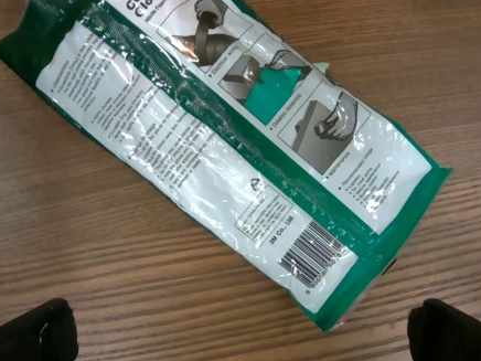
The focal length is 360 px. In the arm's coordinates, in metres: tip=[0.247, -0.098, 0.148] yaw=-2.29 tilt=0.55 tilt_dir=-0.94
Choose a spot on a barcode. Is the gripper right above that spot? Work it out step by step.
Barcode: at (311, 255)
Going straight down, the gripper lands at: (216, 255)
Error right in the picture ≈ 0.060 m
Error up in the picture ≈ 0.003 m
Picture right, in the arm's axes = (cos(yaw), sin(yaw)) = (cos(-2.29), sin(-2.29)) = (-0.659, -0.752)
Picture up, in the arm's axes = (-sin(yaw), cos(yaw)) = (0.752, -0.659)
Move = error right × picture right + error up × picture up = 0.060 × (-0.659, -0.752) + 0.003 × (0.752, -0.659) = (-0.037, -0.047) m
Goal = tip + move = (0.247, -0.098) + (-0.037, -0.047) = (0.210, -0.145) m
Distance to move = √((-0.037)² + (-0.047)²) = 0.060 m
Lined up (within 0.02 m)? 0.060 ≥ 0.02, so no
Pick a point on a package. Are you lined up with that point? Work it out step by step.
Package: at (299, 174)
Going straight down, the gripper lands at: (216, 255)
Error right in the picture ≈ 0.049 m
Error up in the picture ≈ 0.053 m
Picture right, in the arm's axes = (cos(yaw), sin(yaw)) = (cos(-2.29), sin(-2.29)) = (-0.659, -0.752)
Picture up, in the arm's axes = (-sin(yaw), cos(yaw)) = (0.752, -0.659)
Move = error right × picture right + error up × picture up = 0.049 × (-0.659, -0.752) + 0.053 × (0.752, -0.659) = (0.008, -0.072) m
Goal = tip + move = (0.247, -0.098) + (0.008, -0.072) = (0.255, -0.170) m
Distance to move = √(0.008² + (-0.072)²) = 0.072 m
Lined up (within 0.02 m)? 0.072 ≥ 0.02, so no
